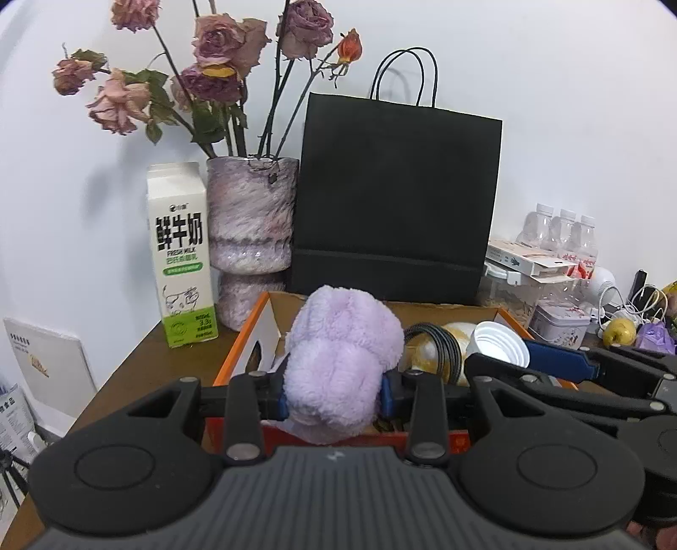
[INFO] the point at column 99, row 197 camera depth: 46.3cm
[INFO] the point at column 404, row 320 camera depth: 40.9cm
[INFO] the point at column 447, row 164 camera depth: 35.2cm
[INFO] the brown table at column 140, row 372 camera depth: 31.5cm
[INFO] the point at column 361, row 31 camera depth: 37.7cm
